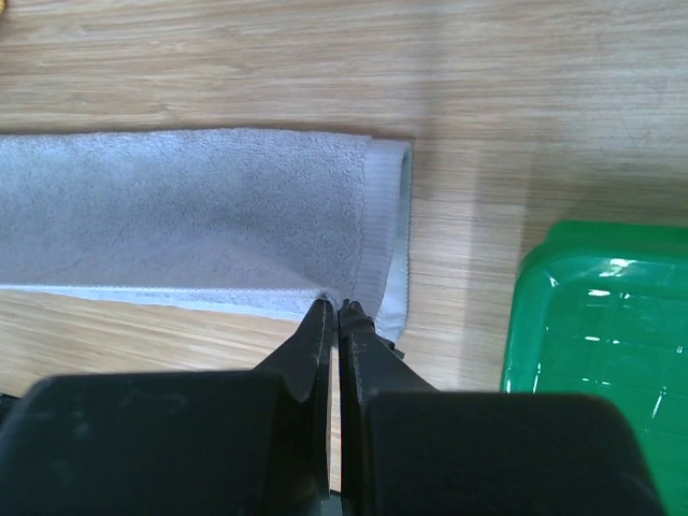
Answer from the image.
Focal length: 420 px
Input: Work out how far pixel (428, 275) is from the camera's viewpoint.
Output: Pixel (428, 275) lies at roughly 21.5 cm from the camera.
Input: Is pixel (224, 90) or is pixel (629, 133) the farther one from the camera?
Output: Of pixel (224, 90) and pixel (629, 133), the one sitting further away is pixel (224, 90).
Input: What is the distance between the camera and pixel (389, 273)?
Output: Pixel (389, 273) has a depth from the camera of 21.0 cm.
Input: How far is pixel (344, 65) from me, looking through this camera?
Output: The estimated depth of pixel (344, 65) from the camera is 18.2 cm.
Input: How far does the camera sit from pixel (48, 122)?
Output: Relative to the camera, pixel (48, 122) sits at a depth of 25.0 cm.
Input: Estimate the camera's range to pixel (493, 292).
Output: From the viewpoint of this photo, pixel (493, 292) is 20.8 cm away.
